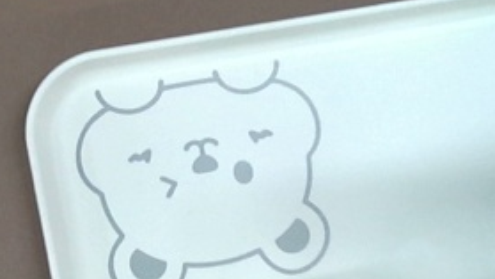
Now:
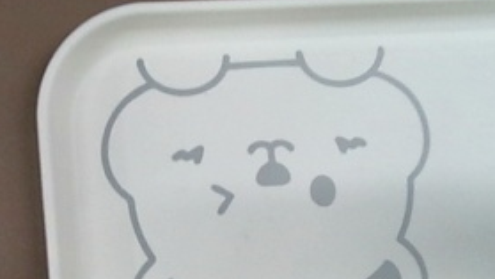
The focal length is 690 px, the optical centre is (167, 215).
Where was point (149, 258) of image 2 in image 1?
[120, 235]
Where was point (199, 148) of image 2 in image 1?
[148, 151]
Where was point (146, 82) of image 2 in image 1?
[103, 107]
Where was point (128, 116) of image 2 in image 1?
[93, 133]
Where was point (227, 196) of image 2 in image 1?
[172, 183]
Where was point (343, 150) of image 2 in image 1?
[255, 140]
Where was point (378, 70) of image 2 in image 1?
[276, 77]
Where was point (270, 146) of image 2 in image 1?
[200, 143]
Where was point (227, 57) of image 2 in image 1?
[162, 81]
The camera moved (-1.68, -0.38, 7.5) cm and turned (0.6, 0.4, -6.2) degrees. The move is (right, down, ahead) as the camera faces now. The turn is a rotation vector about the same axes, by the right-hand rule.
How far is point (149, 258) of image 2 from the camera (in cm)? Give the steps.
Same point in image 1: (120, 235)
Lens distortion: small
Without the rotation = (120, 235) rotated by (-0.6, -0.4, 6.2) degrees = (113, 237)
Parallax in x = 113 - 149 = -36 px
Pixels from centre = 113 - 167 = -54 px
Depth = (focal length * move right - pixels from centre * move ahead) / parallax = (690 * (-1.68) - (-54) * 7.5) / (-36) = (-1159.2 - (-405)) / (-36) = -754.2 / (-36) = 21.0 cm
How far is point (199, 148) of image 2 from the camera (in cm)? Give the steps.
Same point in image 1: (148, 151)
Lens distortion: small
Without the rotation = (148, 151) rotated by (-0.6, -0.4, 6.2) degrees = (150, 156)
Parallax in x = 150 - 199 = -49 px
Pixels from centre = 150 - 167 = -17 px
Depth = (focal length * move right - pixels from centre * move ahead) / parallax = (690 * (-1.68) - (-17) * 7.5) / (-49) = (-1159.2 - (-127.5)) / (-49) = -1031.7 / (-49) = 21.1 cm
